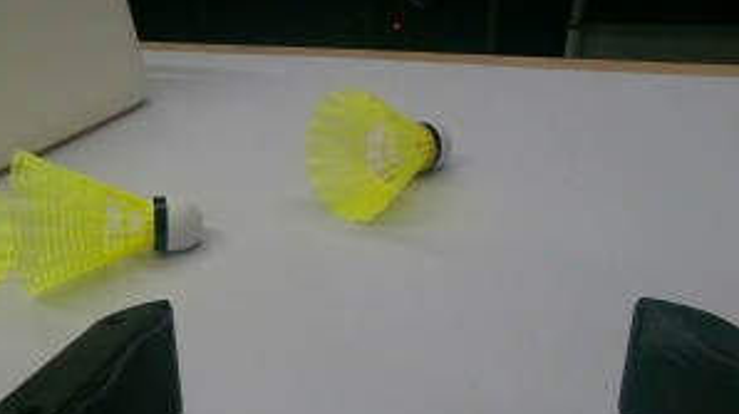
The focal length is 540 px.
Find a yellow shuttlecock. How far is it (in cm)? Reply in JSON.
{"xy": [370, 147], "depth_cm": 30.0}
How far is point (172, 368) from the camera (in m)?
0.087
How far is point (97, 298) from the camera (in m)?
0.246
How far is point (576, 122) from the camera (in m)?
0.353
